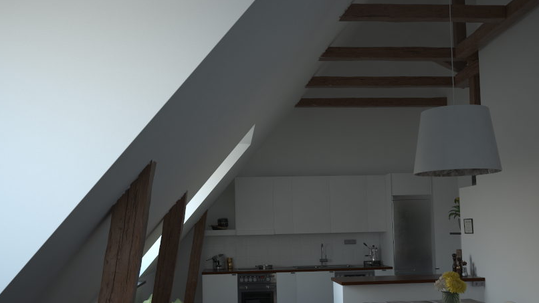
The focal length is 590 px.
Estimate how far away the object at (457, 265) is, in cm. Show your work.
Edges: (459, 255), (460, 278)
True size ≈ 27.1 cm
Size in the image = sqrt((460 - 459)^2 + (278 - 255)^2) = 23 px
Depth = focal length * true size / size in the image = 590 * 27.1 / 23 = 695.2 cm
